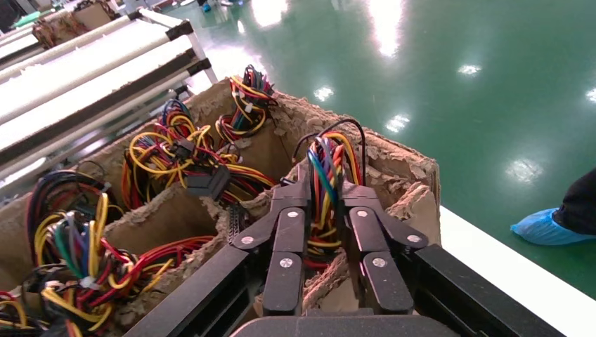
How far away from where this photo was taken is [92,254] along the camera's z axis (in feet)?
0.521

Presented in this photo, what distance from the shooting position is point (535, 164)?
1.246 meters

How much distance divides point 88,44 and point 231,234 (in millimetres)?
1385

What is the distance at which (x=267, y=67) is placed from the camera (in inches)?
103.24

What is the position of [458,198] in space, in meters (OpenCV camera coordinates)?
(0.645, 0.108, 1.243)

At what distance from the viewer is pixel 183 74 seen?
0.926 m

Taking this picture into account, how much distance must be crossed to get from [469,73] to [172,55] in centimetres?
164.6

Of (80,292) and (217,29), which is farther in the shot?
(217,29)

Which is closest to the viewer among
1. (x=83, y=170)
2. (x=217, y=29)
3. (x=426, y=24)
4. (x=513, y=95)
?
(x=83, y=170)

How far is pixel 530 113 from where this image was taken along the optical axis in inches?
56.95

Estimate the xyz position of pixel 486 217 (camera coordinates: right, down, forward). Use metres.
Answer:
(0.706, 0.173, 1.154)

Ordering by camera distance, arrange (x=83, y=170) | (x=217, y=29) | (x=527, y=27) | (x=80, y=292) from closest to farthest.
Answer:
1. (x=80, y=292)
2. (x=83, y=170)
3. (x=527, y=27)
4. (x=217, y=29)

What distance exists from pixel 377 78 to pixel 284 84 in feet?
2.284

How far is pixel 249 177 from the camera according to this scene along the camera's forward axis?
0.247m

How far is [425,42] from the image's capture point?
7.162ft

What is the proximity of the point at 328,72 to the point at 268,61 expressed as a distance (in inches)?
27.37

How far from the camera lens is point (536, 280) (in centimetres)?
38.8

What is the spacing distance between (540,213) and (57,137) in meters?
1.507

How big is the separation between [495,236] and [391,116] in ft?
2.766

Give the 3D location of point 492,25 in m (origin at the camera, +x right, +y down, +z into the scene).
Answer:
(1.326, -1.011, 2.096)

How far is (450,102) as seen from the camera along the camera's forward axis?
165.8 centimetres

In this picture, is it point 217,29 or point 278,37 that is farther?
point 217,29

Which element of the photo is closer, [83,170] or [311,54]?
[83,170]
